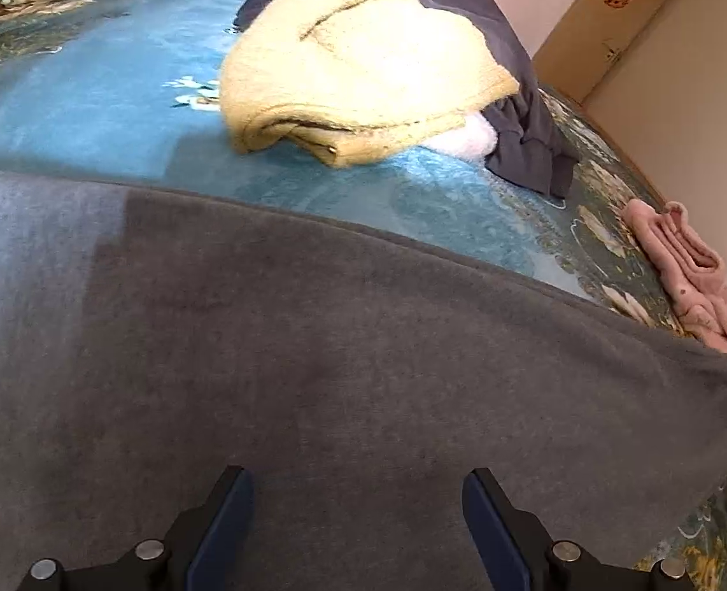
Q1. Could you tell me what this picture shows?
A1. A two-fingered gripper is held over a grey cloth spread on a blue floral cover, with folded yellow, dark and pink fabrics lying beyond it.

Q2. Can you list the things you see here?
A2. Grey, yellow, dark and pink fabrics, floral cover, door, gripper

Q3. Which object lies further away from the lens, the yellow fleece at column 354, row 67 or the dark grey garment at column 524, row 130?
A3. the dark grey garment

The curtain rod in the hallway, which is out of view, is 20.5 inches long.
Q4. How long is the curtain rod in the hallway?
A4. 20.5 inches

Q5. delta depth the bed at column 112, row 110 vs the surface at column 498, row 556? Roughly is fine.
A5. 6 inches

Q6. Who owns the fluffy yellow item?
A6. I can't tell who owns it from the photo.

